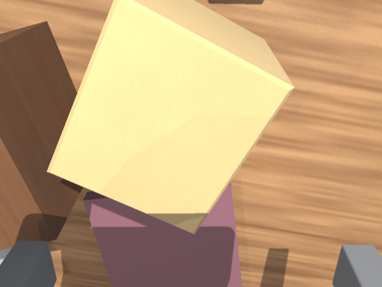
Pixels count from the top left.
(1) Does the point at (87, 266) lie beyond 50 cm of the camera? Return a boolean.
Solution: False
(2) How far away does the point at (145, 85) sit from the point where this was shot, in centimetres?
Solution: Looks like 9.3 cm.
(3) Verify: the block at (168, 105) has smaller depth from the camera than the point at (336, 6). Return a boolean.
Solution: True
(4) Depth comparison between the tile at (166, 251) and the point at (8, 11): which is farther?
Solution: The tile at (166, 251) is deeper.
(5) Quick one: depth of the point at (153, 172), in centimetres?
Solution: It's about 10.5 cm away.
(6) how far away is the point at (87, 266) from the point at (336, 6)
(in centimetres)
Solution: Looks like 17.0 cm.
